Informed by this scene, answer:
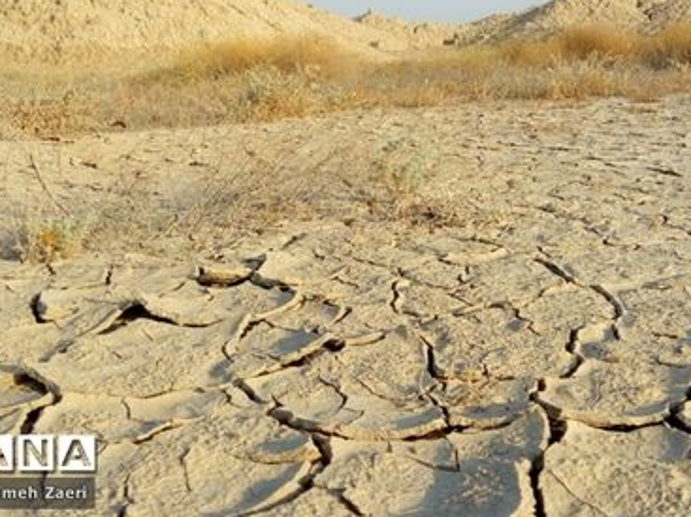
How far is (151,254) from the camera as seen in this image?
3154mm

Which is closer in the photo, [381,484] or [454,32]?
[381,484]

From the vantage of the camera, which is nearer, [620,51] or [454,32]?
[620,51]

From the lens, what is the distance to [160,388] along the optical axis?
217cm

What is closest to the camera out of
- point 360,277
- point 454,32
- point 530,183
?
point 360,277

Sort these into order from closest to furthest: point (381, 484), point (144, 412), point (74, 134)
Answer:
1. point (381, 484)
2. point (144, 412)
3. point (74, 134)

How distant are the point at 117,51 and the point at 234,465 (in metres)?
14.3

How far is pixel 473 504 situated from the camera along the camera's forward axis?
161cm

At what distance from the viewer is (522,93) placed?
7015 mm

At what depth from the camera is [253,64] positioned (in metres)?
8.83

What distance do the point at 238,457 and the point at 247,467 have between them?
45 mm

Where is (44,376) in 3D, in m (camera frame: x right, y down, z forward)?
(-0.76, 0.30, 2.21)

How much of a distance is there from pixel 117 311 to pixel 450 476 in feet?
4.30

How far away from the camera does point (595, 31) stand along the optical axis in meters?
9.94

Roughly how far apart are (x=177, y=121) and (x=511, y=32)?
476 inches

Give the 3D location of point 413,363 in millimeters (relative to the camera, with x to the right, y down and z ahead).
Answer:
(177, 274, 2214)

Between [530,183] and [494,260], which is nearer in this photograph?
[494,260]

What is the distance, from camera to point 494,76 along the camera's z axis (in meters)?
7.90

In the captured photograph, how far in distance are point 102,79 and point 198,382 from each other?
877 centimetres

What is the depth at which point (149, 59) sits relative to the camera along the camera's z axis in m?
13.7

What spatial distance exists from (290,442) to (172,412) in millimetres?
339

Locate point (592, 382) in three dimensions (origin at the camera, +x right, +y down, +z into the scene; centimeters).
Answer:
(60, 30, 204)

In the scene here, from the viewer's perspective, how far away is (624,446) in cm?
178
